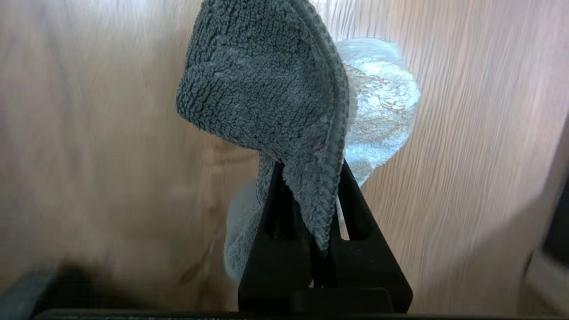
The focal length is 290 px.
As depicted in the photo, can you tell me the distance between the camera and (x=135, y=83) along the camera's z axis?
41.5 centimetres

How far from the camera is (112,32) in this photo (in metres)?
0.392

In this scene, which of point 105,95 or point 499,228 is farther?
point 499,228

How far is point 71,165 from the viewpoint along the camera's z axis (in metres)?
0.446

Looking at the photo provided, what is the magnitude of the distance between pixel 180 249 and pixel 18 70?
1.176 ft

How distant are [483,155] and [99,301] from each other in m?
0.732

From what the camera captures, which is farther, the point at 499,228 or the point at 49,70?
the point at 499,228

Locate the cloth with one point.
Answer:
(262, 84)

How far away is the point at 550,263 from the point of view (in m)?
0.530

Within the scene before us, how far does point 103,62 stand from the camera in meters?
0.403

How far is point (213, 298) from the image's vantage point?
53.9 centimetres

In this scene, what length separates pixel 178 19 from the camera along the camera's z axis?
39.1cm

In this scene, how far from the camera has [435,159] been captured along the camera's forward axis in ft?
1.550

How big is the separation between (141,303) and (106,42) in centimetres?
45.5

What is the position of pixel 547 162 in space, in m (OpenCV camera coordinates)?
(0.462, 0.003, 0.493)

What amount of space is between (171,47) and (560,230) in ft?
2.413

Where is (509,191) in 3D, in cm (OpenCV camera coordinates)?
(40.2, 5.4, 50.4)
